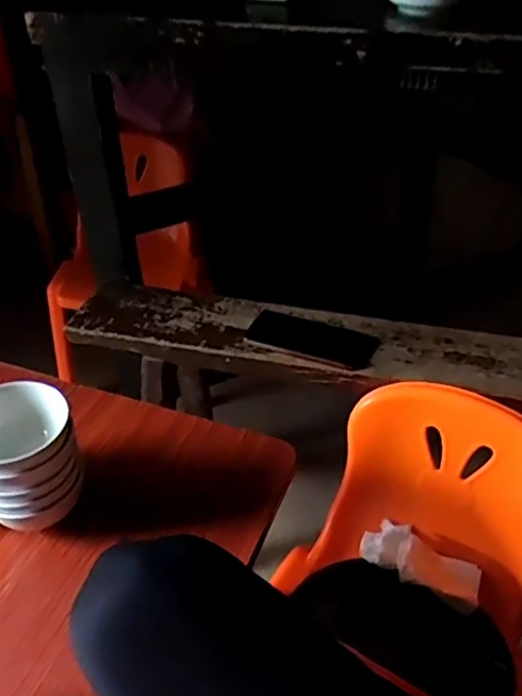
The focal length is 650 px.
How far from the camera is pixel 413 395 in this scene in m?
0.808

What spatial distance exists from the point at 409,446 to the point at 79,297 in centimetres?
81.0

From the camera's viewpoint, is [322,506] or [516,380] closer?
[516,380]

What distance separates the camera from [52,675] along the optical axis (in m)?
0.525

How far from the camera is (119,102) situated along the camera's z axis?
138.0cm

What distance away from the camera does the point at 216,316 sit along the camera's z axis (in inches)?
37.38

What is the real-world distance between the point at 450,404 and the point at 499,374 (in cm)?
8.8

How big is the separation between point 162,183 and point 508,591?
1.080 metres

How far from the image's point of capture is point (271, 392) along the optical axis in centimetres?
136.9

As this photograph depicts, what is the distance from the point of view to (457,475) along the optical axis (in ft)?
2.700

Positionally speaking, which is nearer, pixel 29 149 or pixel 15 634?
pixel 15 634

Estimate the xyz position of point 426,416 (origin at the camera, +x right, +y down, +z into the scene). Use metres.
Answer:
(0.209, 0.087, 0.811)

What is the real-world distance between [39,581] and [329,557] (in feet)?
1.467

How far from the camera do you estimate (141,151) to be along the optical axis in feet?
4.739

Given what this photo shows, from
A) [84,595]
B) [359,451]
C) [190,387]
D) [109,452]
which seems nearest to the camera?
[84,595]

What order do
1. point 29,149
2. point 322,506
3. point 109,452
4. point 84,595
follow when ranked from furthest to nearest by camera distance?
1. point 29,149
2. point 322,506
3. point 109,452
4. point 84,595

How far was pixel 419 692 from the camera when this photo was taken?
0.743 m

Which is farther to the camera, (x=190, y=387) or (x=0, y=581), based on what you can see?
(x=190, y=387)

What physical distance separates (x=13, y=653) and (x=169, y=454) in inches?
9.41

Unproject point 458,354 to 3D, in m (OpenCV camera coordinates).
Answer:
(0.262, 0.010, 0.858)

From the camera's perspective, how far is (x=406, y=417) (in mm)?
822

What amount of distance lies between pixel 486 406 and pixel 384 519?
0.229m

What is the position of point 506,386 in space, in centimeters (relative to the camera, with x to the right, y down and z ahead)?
(30.9, 5.0, 81.1)
